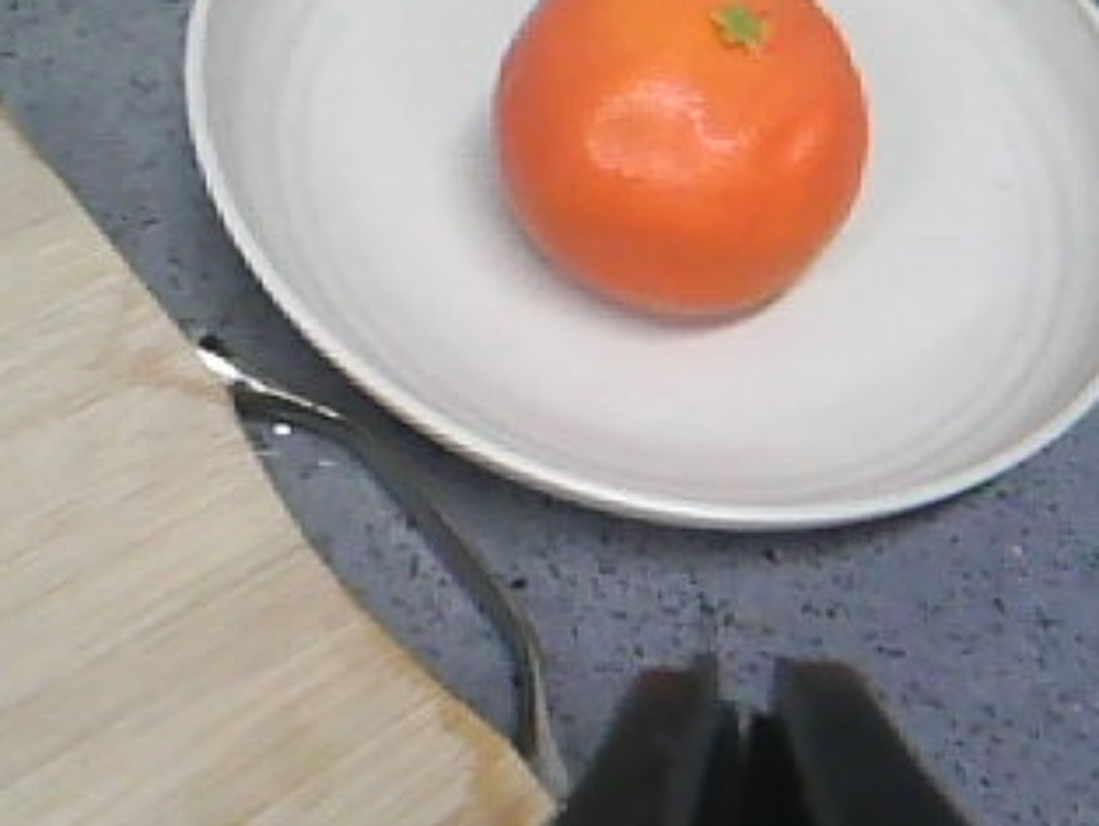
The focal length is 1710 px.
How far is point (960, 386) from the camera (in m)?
0.347
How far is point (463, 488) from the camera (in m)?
0.312
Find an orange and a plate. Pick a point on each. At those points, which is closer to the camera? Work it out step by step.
Orange: at (680, 92), depth ≈ 30.4 cm
Plate: at (974, 309), depth ≈ 36.1 cm
Comparison: 30.4 < 36.1
Closer: orange
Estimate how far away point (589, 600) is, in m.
0.305
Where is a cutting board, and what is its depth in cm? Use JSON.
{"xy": [12, 719], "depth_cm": 25.3}
